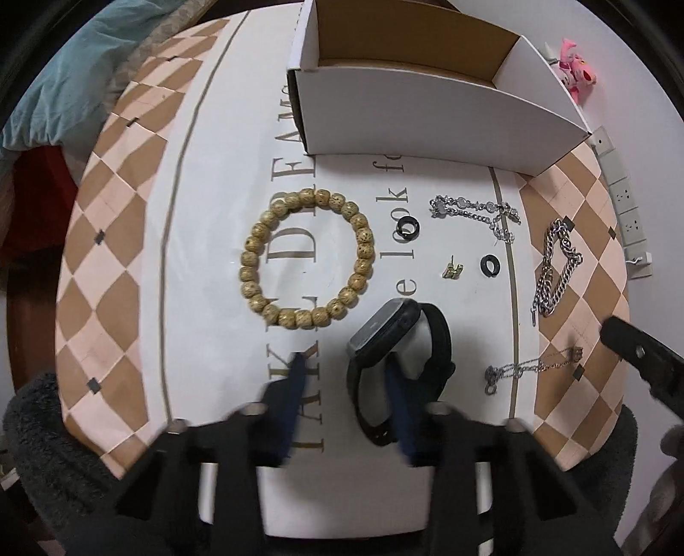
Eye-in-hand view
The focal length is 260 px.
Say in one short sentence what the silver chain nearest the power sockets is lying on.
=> It is lying on the brown-and-cream diamond pattern of the table covering.
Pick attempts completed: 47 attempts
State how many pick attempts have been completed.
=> 47 attempts
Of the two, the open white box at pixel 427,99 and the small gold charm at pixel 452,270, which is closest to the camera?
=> open white box
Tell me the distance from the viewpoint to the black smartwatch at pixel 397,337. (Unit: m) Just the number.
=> 0.111
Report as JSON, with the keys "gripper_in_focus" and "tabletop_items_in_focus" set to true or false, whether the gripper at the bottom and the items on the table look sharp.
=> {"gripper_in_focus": false, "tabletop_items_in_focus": true}
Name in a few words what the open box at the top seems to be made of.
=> Cardboard, white on the outside
